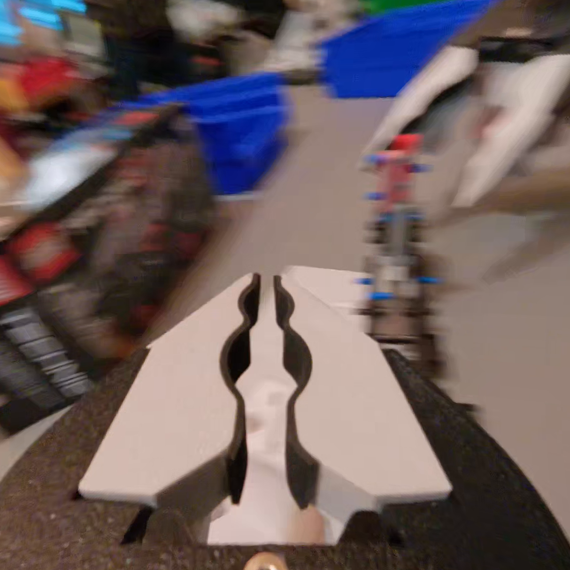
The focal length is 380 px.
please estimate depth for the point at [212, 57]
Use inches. Roughly 133 in.
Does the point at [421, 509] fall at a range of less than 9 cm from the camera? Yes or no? Yes.
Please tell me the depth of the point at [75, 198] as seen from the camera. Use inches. 10 in.
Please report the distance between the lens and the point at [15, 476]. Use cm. I'd say 6 cm.
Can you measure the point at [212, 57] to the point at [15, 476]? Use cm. Looks like 388 cm.
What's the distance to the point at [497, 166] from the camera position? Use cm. The camera is 25 cm from the point at [497, 166].
